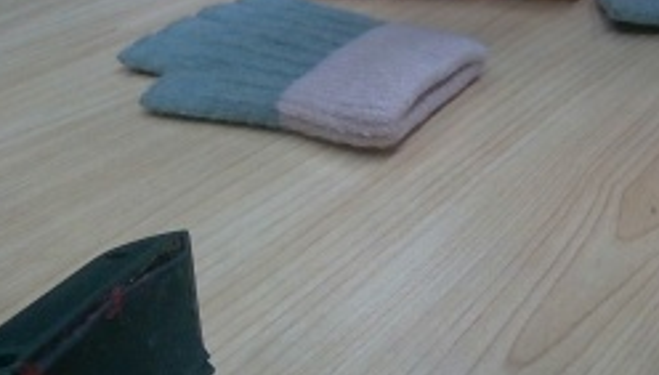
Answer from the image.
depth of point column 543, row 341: 5.6 in
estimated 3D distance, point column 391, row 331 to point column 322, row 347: 0.7 in
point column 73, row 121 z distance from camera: 10.4 in
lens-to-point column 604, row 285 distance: 6.0 in
